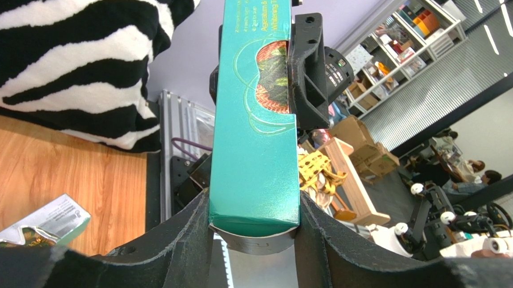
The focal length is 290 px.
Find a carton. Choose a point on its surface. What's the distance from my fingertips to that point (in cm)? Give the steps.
Where the fingertips would meet: pixel (254, 197), depth: about 14.9 cm
Carton: pixel (254, 178), depth: about 12.9 cm
Forward = object depth - fingertip depth = 12.9 - 14.9 = -2.0 cm
Right of the fingertips: about 0.0 cm
Down from the fingertips: about -1.1 cm
Total distance = sqrt(forward^2 + right^2 + down^2) = sqrt((-2.0)^2 + 0.0^2 + (-1.1)^2) = 2.3 cm
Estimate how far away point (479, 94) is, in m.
3.573
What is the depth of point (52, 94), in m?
0.402
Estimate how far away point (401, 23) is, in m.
3.965
